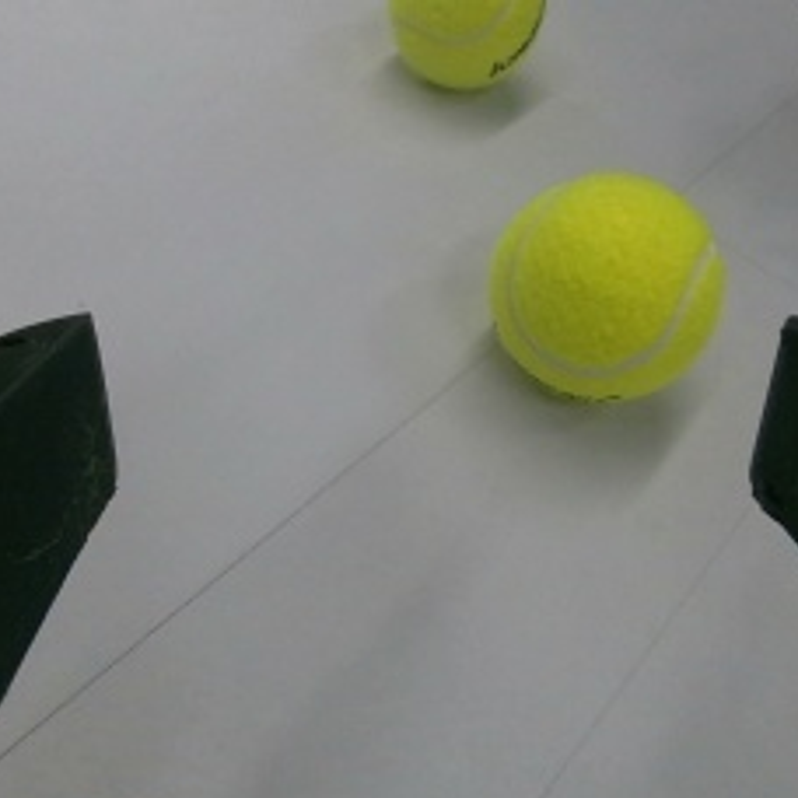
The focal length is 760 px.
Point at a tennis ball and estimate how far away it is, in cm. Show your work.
Pixel: (610, 267)
Edge pixels: (491, 287), (722, 287)
Span in the image = 722 − 491 = 231 px
True span ≈ 6.2 cm
Distance from the camera = focal length × true span ÷ span in the image = 760 × 6.2 ÷ 231 = 20.4 cm
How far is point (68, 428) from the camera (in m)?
0.09
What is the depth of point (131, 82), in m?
0.31
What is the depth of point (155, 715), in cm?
16.7
